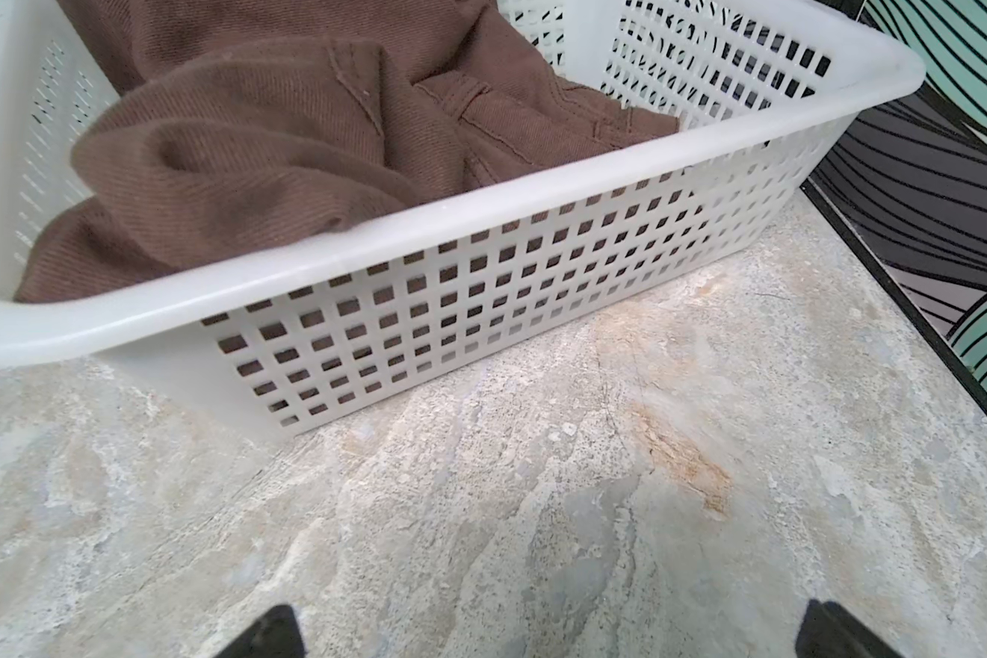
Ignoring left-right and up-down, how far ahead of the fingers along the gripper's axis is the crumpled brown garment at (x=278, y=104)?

110 mm forward.

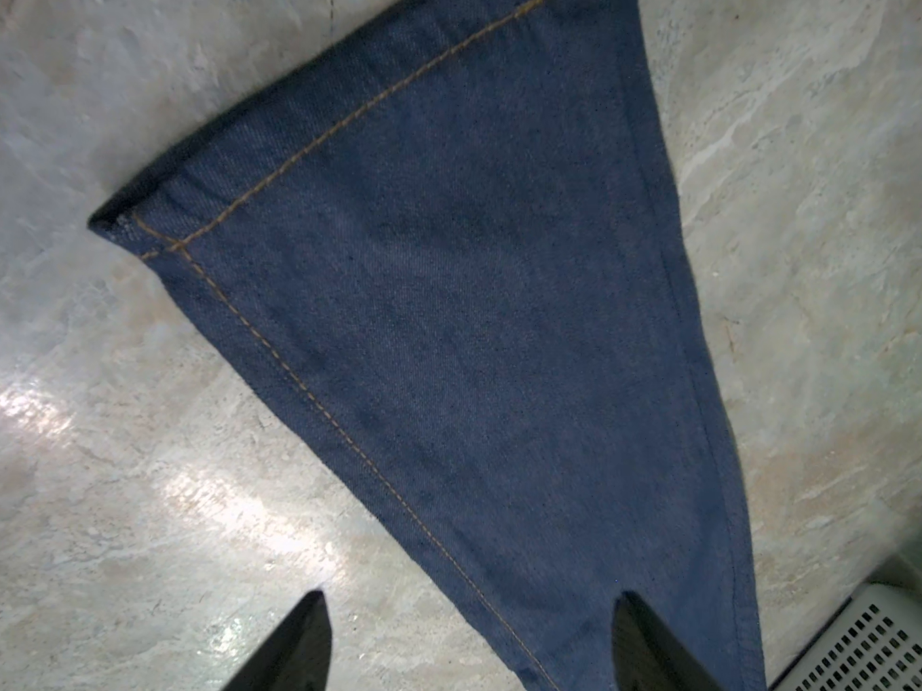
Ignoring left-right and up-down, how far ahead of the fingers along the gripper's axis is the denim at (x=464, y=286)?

92 mm forward.

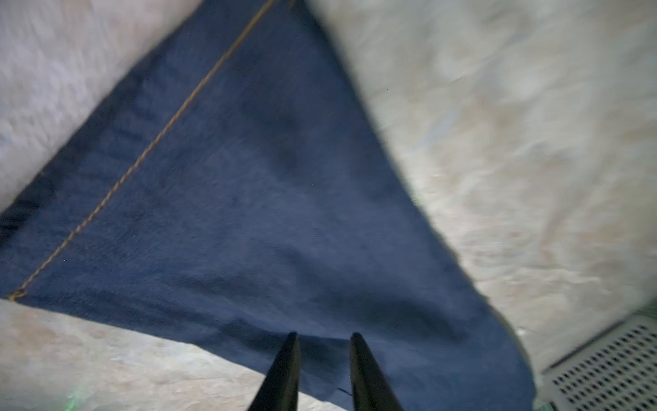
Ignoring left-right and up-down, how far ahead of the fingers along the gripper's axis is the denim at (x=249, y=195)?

53 mm forward.

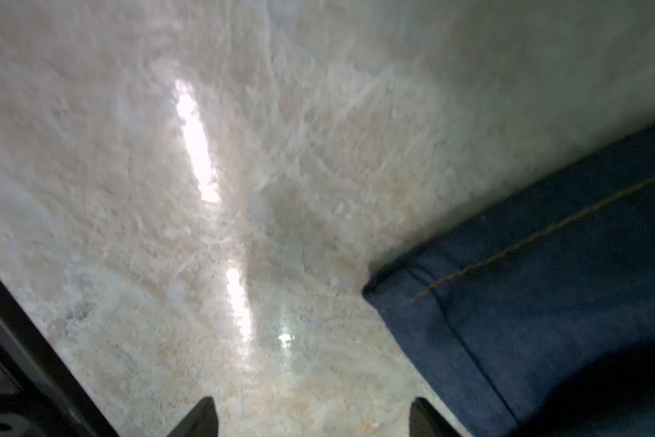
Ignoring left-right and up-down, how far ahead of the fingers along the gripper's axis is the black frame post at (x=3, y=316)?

29 mm forward.

